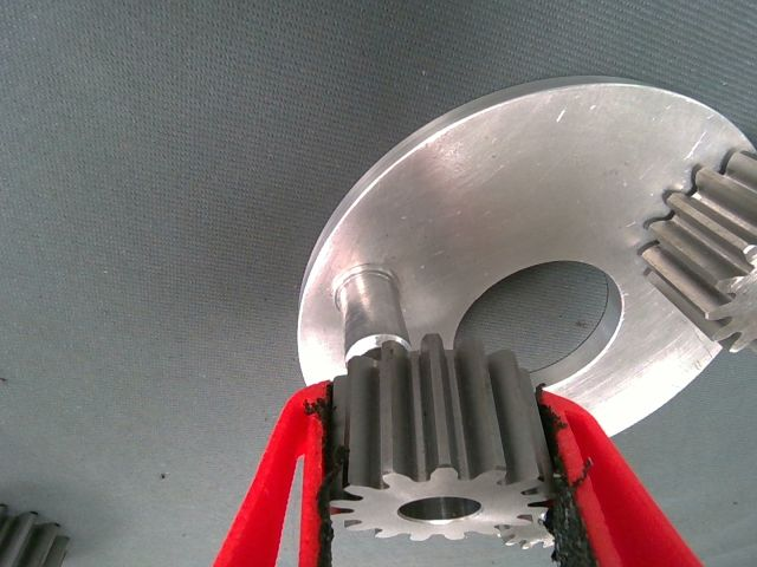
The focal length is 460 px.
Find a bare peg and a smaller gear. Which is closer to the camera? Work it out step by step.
Bare peg: pixel (370, 310), depth ≈ 10.7 cm
Smaller gear: pixel (441, 443), depth ≈ 7.3 cm
Compare the depths: 7.3 < 10.7
Closer to the camera: smaller gear
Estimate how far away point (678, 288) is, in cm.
11.6
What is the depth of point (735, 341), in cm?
11.3
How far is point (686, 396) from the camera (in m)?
0.178
